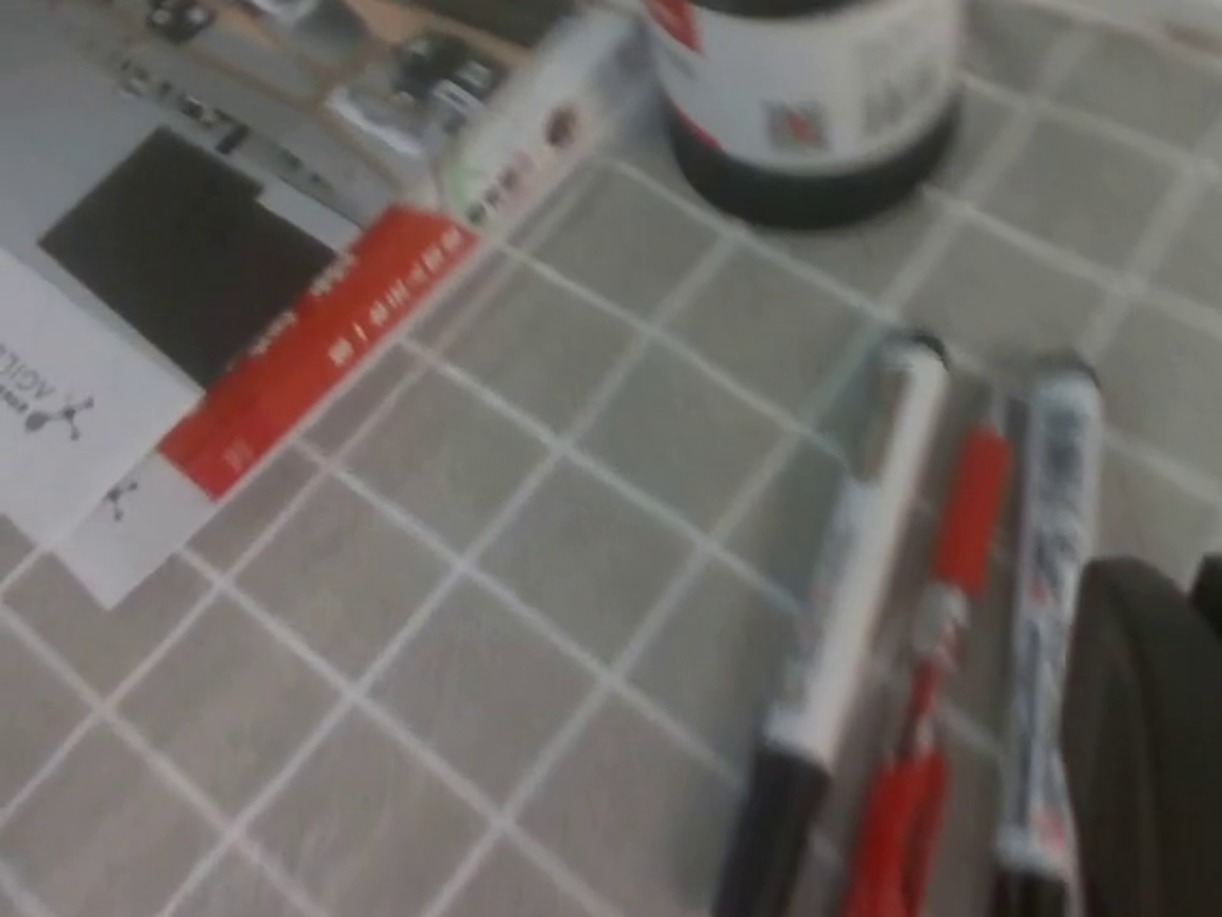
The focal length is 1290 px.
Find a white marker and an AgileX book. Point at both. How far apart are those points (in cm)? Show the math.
White marker: at (870, 520), depth ≈ 29.9 cm
AgileX book: at (284, 99), depth ≈ 37.8 cm
Offset across the image ≈ 19.6 cm
Depth offset = 37.8 − 29.9 = 7.9 cm
Total distance = √(offset across the image² + depth offset²) = √(19.6² + 7.9²) = 21.1 cm
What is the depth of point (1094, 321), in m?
0.331
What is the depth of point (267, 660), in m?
0.317
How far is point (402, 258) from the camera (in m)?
0.352
